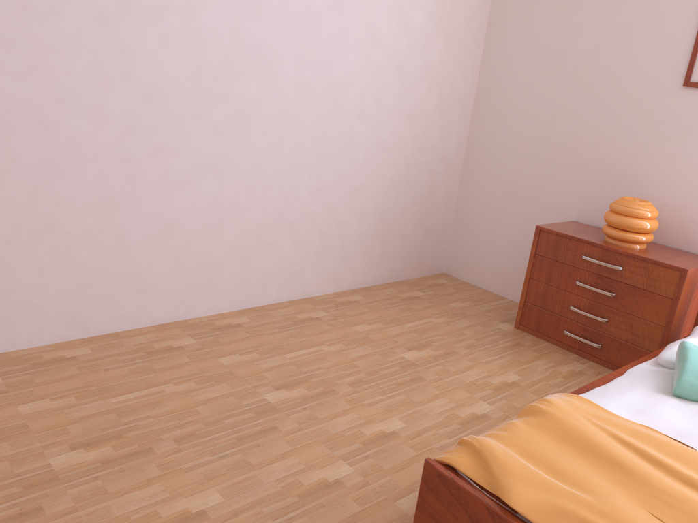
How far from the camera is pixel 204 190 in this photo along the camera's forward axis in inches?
116

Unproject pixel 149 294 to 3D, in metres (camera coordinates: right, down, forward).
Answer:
(-0.96, 0.16, 2.91)

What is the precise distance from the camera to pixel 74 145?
8.15 ft

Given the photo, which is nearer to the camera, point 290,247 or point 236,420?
point 236,420

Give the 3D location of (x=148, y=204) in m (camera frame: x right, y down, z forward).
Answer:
(-0.92, -0.26, 2.77)

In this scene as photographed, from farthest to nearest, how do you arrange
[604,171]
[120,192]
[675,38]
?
[604,171] > [675,38] > [120,192]

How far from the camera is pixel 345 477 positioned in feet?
6.64

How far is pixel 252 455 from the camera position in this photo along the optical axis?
208 centimetres

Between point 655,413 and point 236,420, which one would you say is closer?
point 655,413

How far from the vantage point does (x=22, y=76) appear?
2.29 m

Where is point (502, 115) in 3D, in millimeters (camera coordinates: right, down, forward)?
(994, -950, 3926)

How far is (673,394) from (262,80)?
88.6 inches

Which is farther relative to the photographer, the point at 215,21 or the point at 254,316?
the point at 254,316

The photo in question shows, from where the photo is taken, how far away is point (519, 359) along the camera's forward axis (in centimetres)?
311

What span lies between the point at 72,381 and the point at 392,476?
1.31m

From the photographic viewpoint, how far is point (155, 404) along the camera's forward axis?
7.58ft

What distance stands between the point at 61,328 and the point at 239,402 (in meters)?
0.92

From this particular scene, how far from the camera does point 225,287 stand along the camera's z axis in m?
3.19

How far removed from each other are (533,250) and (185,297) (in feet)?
6.26

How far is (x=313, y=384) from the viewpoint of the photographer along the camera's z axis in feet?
8.54

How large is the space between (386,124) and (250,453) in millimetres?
2196

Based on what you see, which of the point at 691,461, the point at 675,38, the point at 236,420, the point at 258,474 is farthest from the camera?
the point at 675,38

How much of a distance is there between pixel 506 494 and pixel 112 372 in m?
1.69
